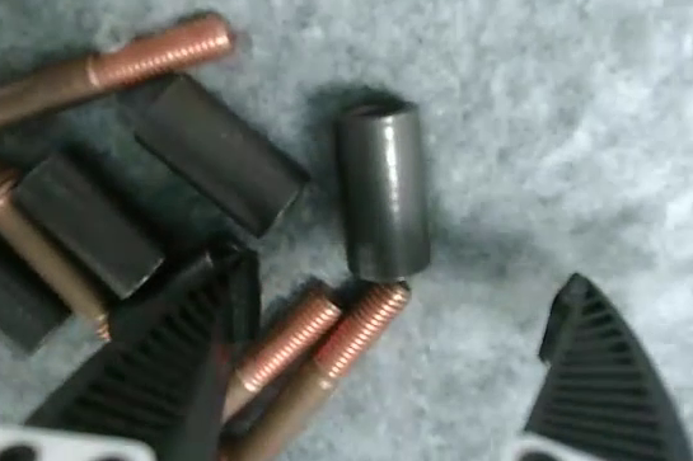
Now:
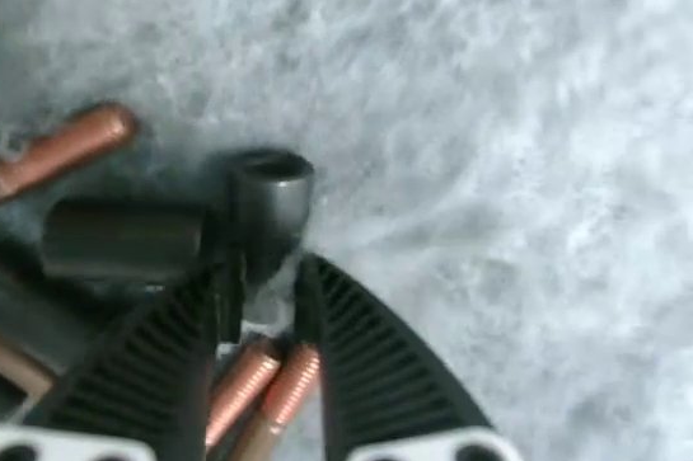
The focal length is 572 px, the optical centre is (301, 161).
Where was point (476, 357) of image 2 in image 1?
hidden
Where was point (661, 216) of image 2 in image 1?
out of view
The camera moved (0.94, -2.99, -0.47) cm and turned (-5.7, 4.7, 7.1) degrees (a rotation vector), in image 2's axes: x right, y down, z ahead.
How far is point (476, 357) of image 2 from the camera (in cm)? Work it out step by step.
Match in image 1: hidden, so can't triangulate
Depth by eye ~ 14.6 cm
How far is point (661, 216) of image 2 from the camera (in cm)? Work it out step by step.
Match in image 1: out of view, so can't triangulate
Depth by eye ~ 13.2 cm
